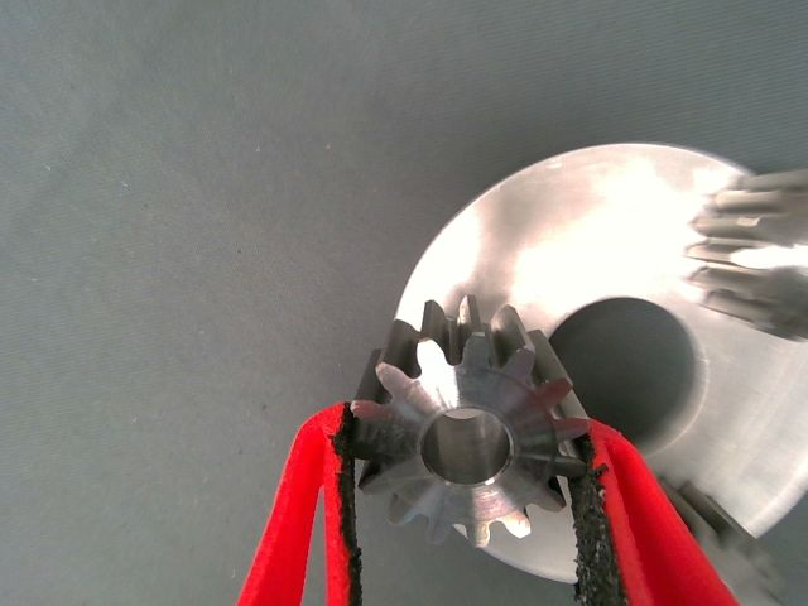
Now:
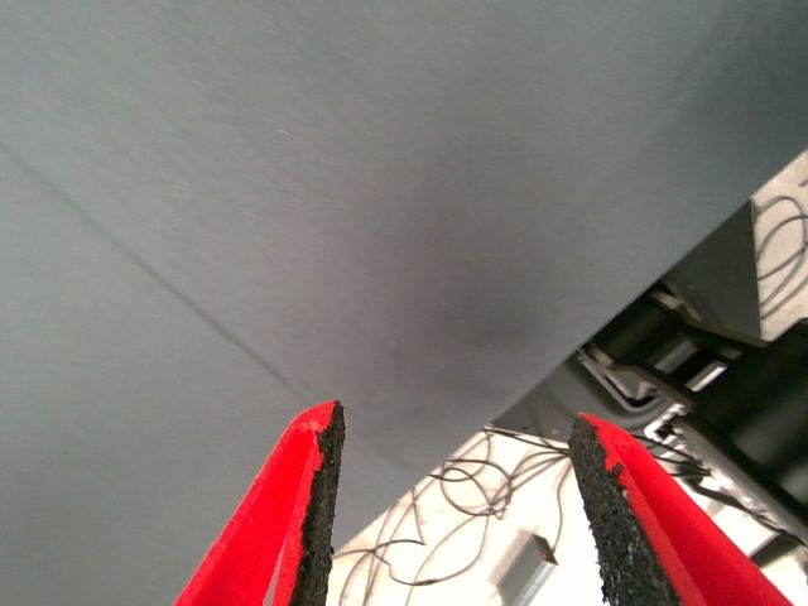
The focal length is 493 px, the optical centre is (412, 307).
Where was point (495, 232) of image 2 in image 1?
out of view
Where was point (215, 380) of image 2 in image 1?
out of view
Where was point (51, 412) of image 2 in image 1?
out of view
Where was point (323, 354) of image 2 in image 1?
out of view
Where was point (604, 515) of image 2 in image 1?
on the gripper
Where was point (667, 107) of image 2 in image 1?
out of view
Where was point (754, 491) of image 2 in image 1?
out of view
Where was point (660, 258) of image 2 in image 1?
out of view
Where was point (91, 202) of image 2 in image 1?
out of view
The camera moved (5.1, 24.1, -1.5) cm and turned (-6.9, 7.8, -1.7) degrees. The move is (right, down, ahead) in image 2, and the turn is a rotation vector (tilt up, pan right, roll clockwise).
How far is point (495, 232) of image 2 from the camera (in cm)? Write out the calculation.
In image 1: out of view, so can't triangulate
Depth by eye ~ 23.9 cm
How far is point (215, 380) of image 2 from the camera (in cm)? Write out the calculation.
In image 1: out of view, so can't triangulate
Depth by eye ~ 24.9 cm
